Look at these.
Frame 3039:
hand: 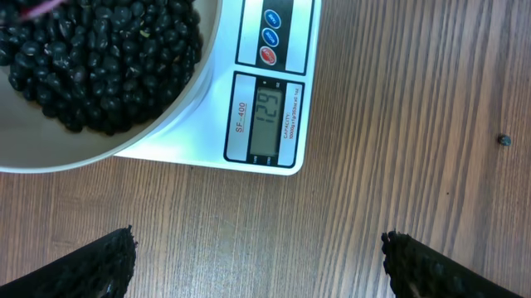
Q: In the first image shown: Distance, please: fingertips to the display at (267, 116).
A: 0.124 meters
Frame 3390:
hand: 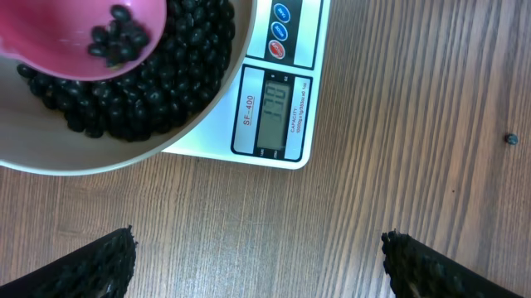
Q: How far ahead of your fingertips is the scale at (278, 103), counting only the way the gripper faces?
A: 0.129 meters
